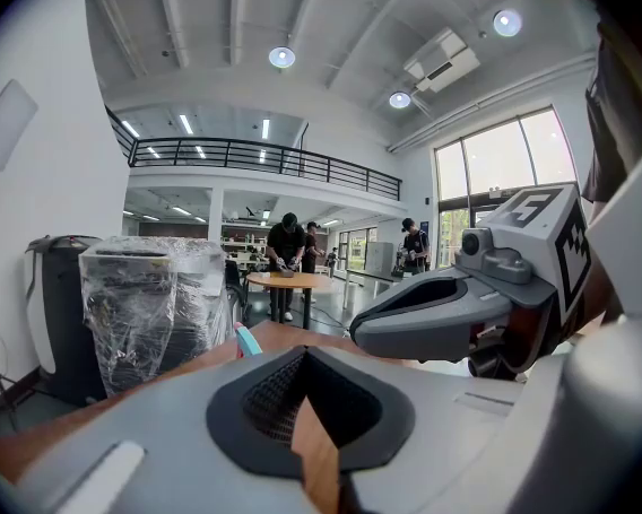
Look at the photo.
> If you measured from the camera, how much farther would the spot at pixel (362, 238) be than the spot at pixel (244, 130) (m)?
Roughly 1.97 m farther from the camera.
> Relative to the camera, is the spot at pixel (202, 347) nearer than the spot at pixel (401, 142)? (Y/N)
Y
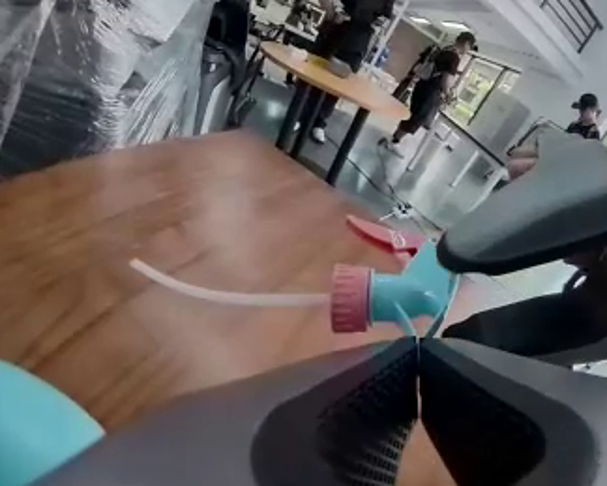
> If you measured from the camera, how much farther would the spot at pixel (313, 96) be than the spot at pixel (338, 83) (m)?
Roughly 0.43 m farther from the camera.
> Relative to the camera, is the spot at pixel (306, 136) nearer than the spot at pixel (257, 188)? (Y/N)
N
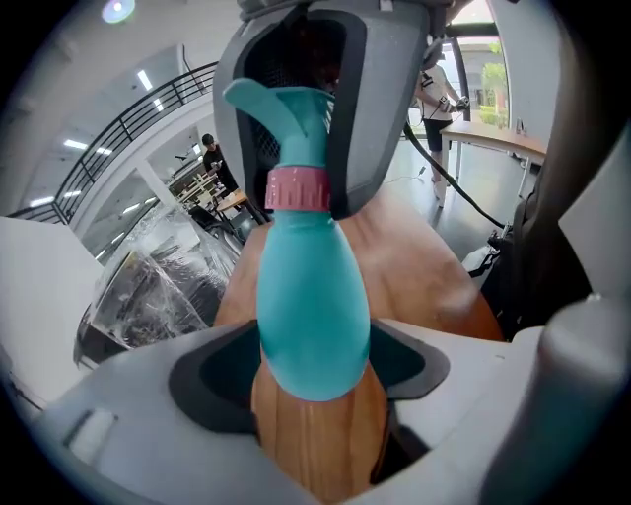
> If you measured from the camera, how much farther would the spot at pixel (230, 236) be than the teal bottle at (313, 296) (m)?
Roughly 1.32 m farther from the camera.
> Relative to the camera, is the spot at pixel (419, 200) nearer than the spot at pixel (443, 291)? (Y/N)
N
